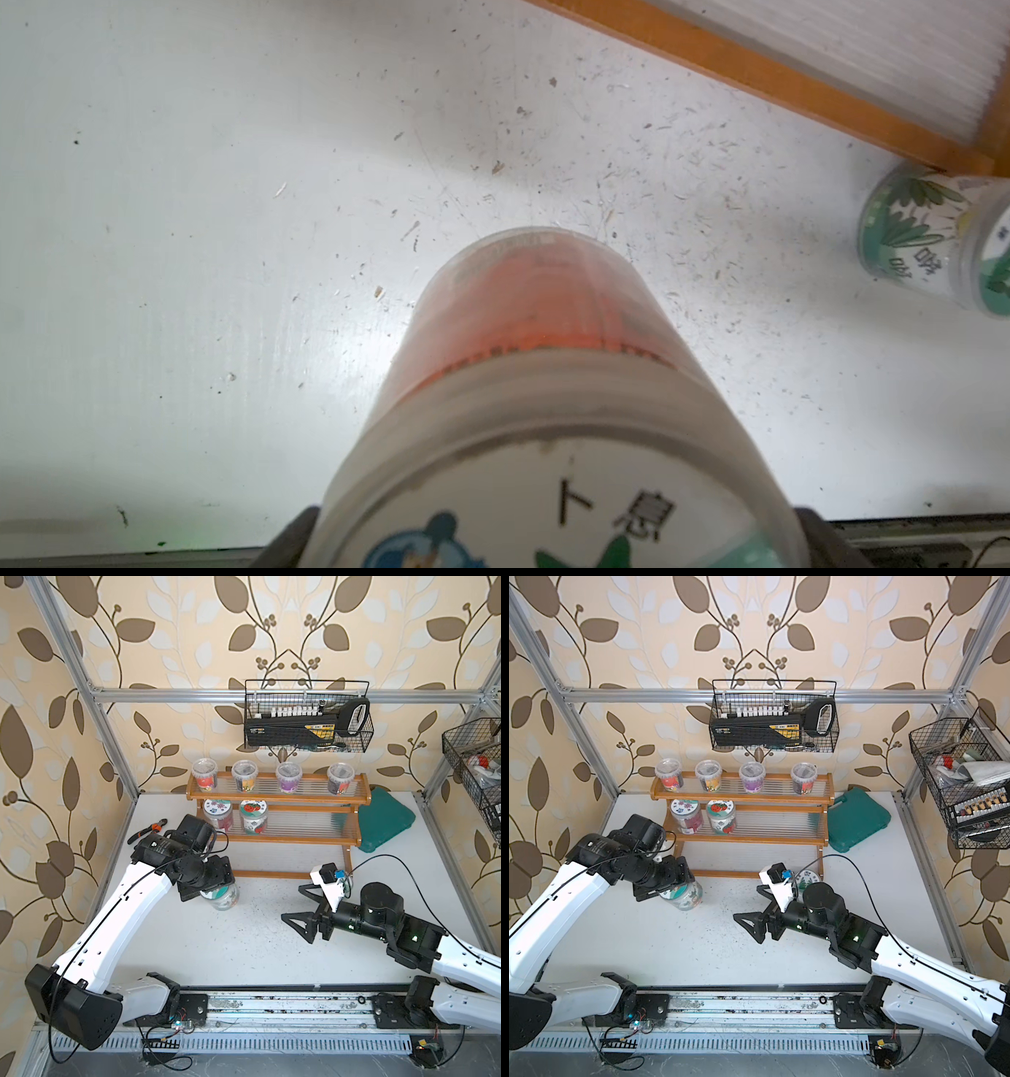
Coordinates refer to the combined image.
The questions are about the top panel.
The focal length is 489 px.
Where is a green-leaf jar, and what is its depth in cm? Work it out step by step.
Position in the image: (966, 245)
Edges: (952, 301), (970, 177)
Span in the image = √((970 − 952)² + (301 − 177)²) = 125 px
Real span ≈ 7.6 cm
Depth = focal length × real span / span in the image = 489 × 7.6 / 125 = 29.7 cm
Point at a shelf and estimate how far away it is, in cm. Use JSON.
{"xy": [619, 8], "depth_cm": 26.7}
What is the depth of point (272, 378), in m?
0.27
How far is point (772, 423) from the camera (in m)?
0.39
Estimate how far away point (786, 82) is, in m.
0.30
